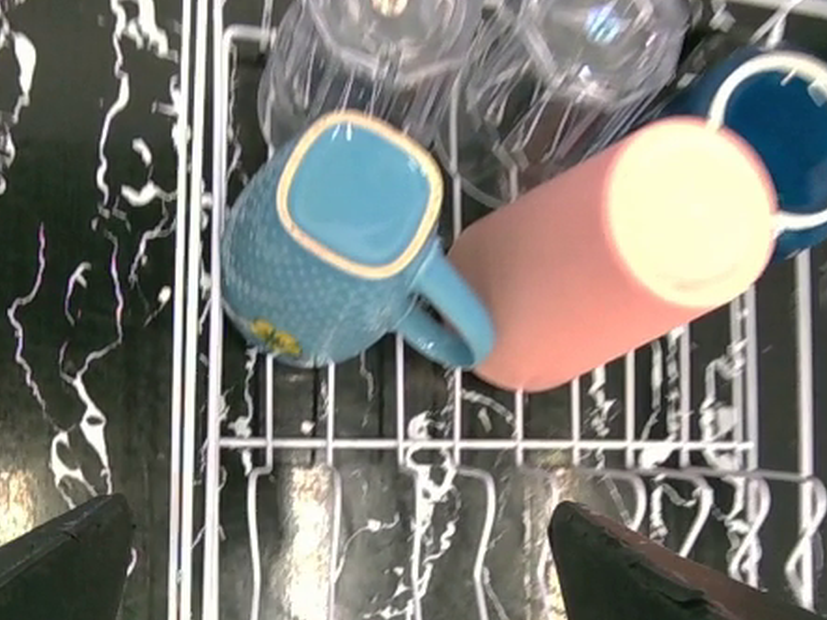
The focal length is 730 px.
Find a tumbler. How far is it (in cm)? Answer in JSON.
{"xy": [631, 245], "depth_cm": 21.9}
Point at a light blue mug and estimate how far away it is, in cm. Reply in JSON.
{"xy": [335, 226], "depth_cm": 22.7}
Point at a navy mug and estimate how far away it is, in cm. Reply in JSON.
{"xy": [790, 122], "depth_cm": 28.7}
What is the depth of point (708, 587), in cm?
9.6
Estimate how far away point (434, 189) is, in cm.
23.4
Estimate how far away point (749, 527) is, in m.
0.400
